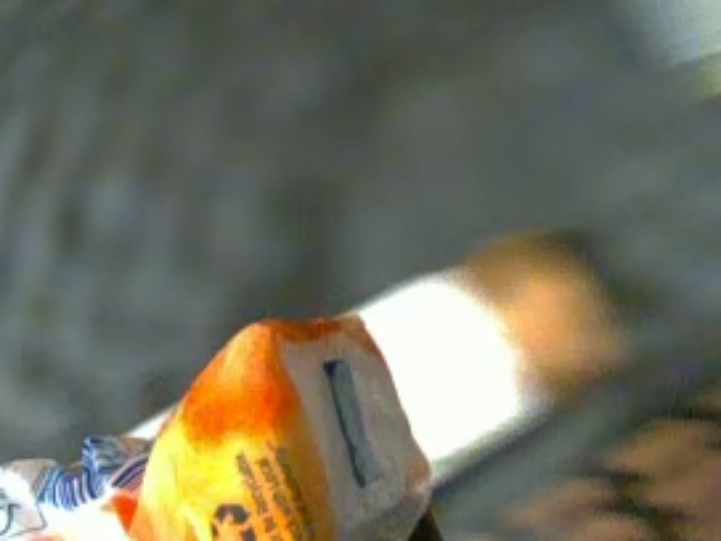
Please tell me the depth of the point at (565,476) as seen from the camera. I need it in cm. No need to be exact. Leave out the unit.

28

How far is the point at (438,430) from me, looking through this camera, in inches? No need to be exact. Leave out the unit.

11

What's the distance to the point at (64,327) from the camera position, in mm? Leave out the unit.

272

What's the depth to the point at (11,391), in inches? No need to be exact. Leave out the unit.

11

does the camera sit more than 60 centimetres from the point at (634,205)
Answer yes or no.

No

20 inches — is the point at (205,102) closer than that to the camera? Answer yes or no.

Yes

